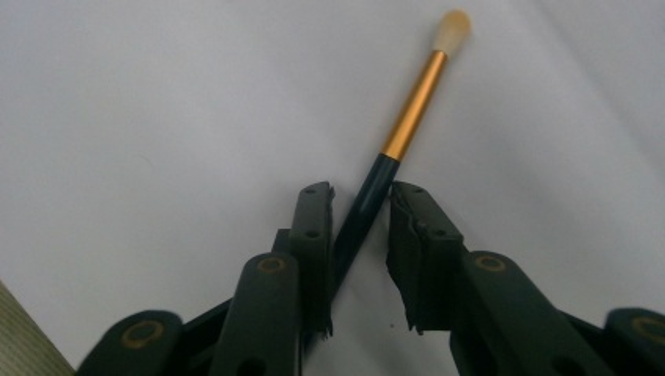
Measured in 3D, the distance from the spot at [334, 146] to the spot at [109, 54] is 0.078 m.
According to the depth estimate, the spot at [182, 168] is 0.110 m from the camera.
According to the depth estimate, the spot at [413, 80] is 0.108 m from the camera.
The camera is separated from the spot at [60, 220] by 0.111 m.
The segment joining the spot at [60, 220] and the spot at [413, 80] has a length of 0.123 m.
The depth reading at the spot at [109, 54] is 0.108 m.
